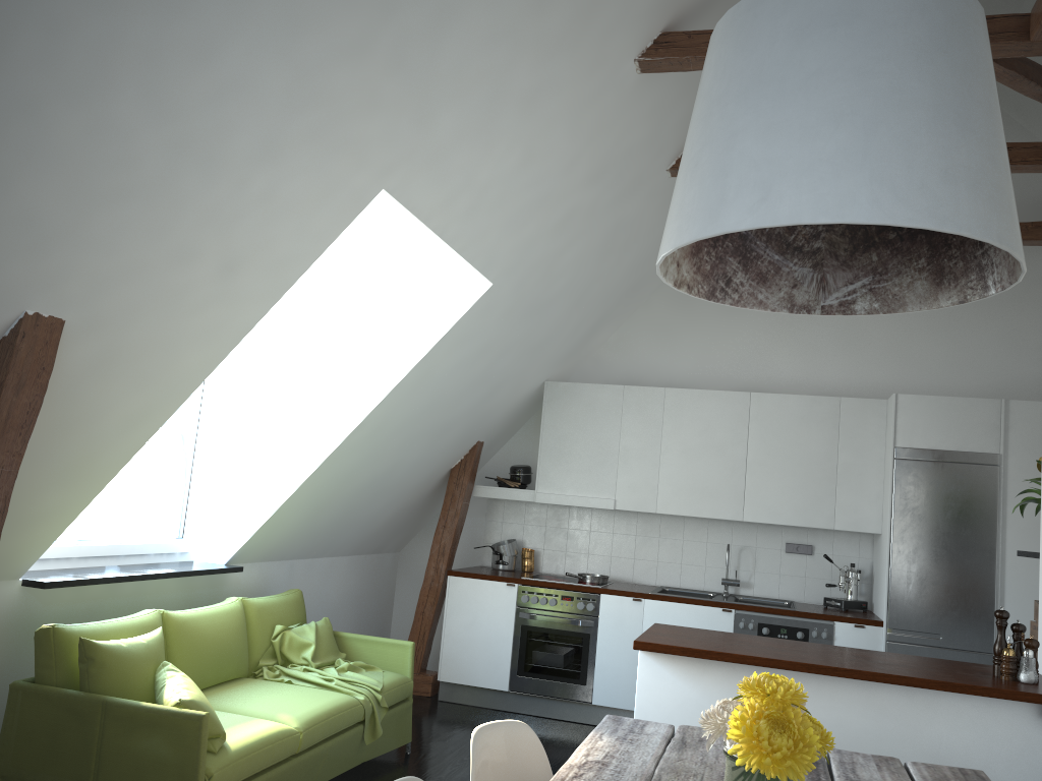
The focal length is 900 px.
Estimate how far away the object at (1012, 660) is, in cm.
365.6
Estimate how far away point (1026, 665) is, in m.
3.56
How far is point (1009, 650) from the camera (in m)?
3.71
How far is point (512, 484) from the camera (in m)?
6.92
